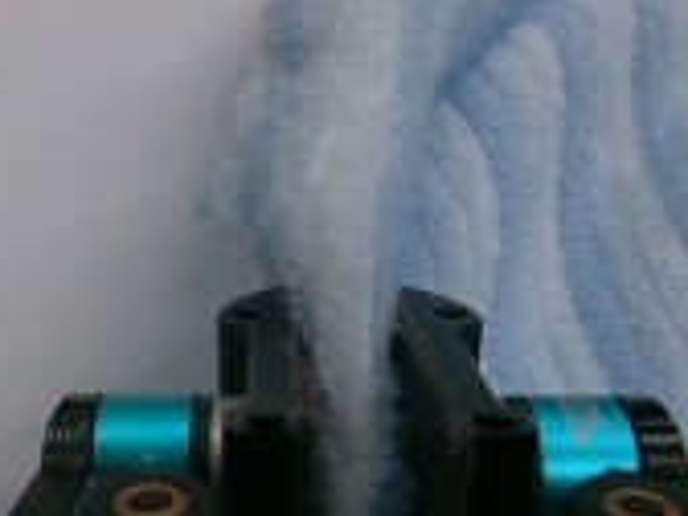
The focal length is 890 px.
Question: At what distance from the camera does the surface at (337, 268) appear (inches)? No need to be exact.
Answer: The surface at (337, 268) has a depth from the camera of 4 in.

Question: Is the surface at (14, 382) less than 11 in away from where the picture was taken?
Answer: Yes

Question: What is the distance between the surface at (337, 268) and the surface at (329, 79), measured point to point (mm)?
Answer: The surface at (337, 268) and the surface at (329, 79) are 32 mm apart.

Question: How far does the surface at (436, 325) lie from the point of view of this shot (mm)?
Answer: Looking through the camera, the surface at (436, 325) is about 98 mm away.

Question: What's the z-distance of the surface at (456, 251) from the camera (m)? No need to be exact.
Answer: In this image, the depth of the surface at (456, 251) is roughly 0.14 m.

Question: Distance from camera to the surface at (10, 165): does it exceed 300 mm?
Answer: No

